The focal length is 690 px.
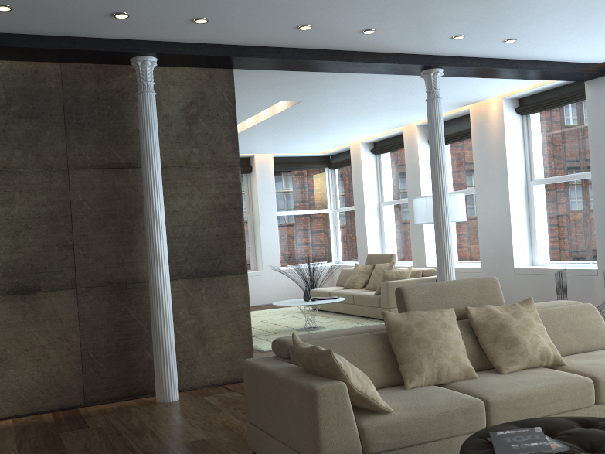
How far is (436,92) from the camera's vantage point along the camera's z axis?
7.01m

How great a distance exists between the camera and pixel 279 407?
361cm

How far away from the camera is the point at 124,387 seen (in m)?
5.83

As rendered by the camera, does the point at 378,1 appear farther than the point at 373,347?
Yes

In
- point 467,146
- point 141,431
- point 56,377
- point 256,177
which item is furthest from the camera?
point 256,177

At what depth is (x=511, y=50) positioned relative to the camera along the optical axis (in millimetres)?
6886

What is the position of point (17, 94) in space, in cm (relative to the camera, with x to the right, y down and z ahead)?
(-234, -108, 558)

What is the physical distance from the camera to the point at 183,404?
18.3 feet

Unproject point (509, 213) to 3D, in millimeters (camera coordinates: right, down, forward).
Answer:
(2835, -178, 9474)

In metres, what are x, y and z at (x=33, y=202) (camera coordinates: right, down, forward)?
(-2.22, -0.20, 5.59)

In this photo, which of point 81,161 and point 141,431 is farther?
point 81,161

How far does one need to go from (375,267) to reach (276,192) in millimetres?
3991

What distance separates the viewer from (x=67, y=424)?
16.9ft

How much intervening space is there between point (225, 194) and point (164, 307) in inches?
48.1

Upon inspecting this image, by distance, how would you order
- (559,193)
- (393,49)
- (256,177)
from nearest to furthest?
1. (393,49)
2. (559,193)
3. (256,177)

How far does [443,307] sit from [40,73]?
12.4 ft

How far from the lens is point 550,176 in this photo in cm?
927

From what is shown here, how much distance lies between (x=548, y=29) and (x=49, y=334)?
16.6ft

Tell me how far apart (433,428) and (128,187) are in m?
3.55

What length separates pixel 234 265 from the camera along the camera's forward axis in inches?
248

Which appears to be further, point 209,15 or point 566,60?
point 566,60

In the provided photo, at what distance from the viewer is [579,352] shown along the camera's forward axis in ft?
15.2

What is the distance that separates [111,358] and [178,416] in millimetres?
972
